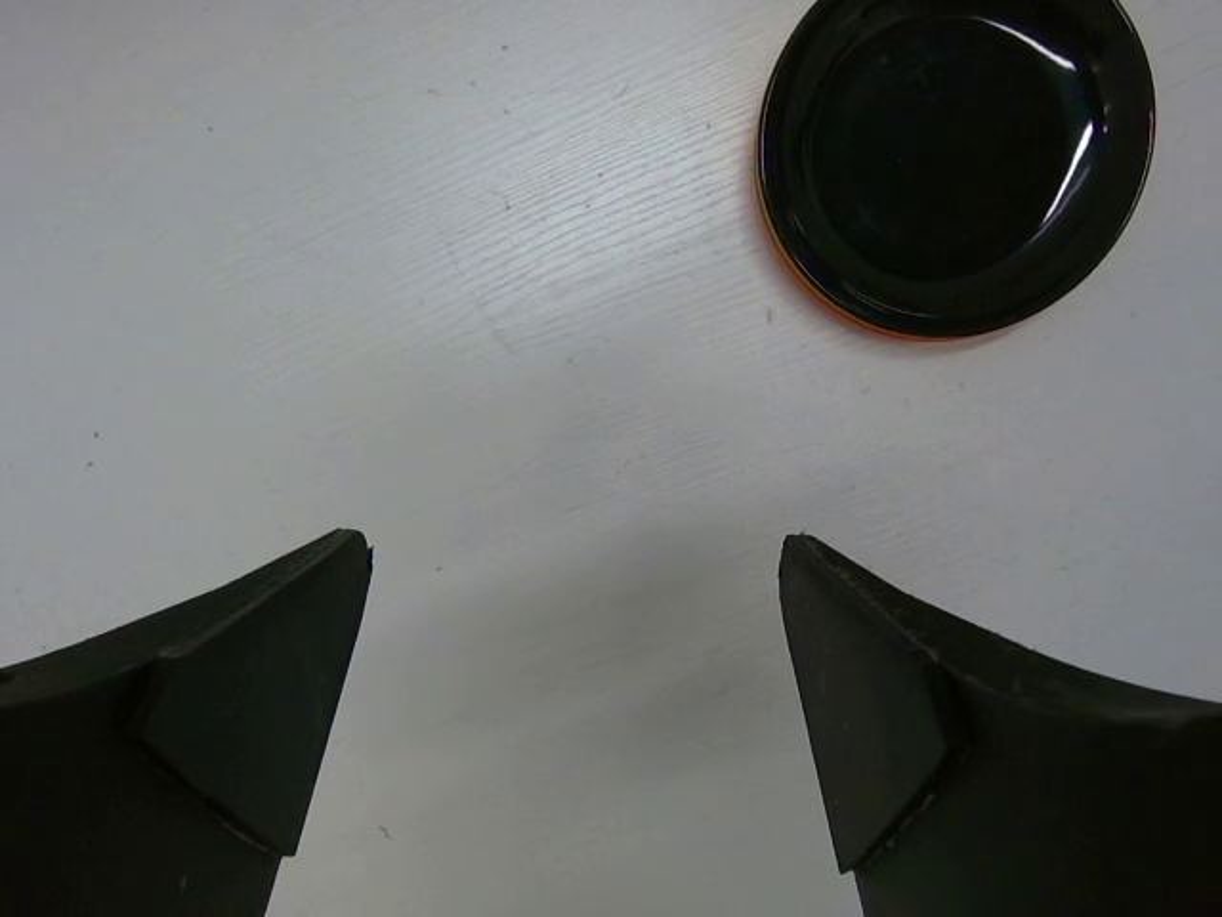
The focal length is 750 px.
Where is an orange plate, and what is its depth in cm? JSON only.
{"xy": [898, 329], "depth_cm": 30.3}
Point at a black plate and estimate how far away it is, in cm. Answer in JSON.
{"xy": [955, 163], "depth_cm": 30.1}
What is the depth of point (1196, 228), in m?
0.313
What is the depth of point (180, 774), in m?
0.086
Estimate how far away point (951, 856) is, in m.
0.078
